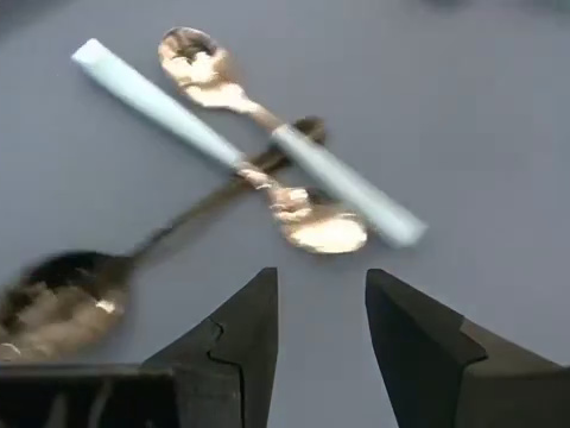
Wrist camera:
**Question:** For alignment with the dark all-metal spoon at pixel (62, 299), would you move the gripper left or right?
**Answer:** left

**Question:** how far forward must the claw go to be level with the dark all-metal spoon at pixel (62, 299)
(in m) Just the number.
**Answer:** 0.034

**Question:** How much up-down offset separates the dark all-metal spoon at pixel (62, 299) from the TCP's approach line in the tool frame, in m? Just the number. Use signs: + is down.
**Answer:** +0.026

